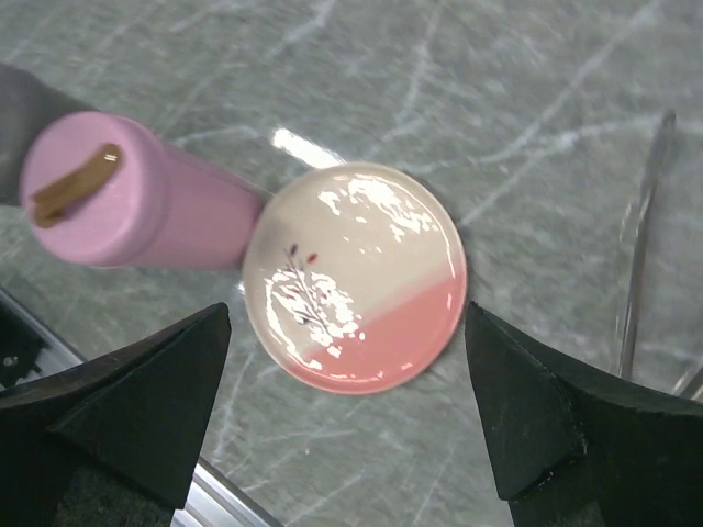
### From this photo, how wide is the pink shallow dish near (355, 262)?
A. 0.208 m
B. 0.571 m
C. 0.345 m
A.

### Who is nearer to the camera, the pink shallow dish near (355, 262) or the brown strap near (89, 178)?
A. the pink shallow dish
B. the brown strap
B.

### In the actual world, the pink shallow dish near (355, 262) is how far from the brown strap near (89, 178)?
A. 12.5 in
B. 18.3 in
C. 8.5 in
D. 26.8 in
C.

